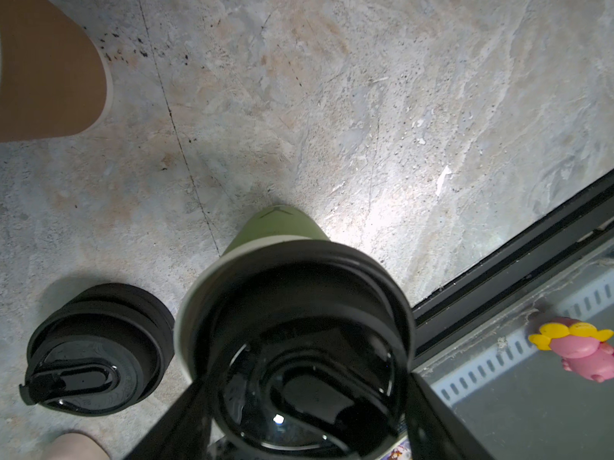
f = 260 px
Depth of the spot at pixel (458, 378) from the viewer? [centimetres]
Approximately 26.8 centimetres

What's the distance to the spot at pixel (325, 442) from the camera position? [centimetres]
Approximately 9.4 centimetres

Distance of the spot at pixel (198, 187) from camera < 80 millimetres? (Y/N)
N

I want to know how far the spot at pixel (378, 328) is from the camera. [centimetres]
Approximately 8.2 centimetres

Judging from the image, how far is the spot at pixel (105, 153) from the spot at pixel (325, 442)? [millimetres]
Approximately 210 millimetres

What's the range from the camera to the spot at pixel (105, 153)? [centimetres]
Approximately 17.9 centimetres

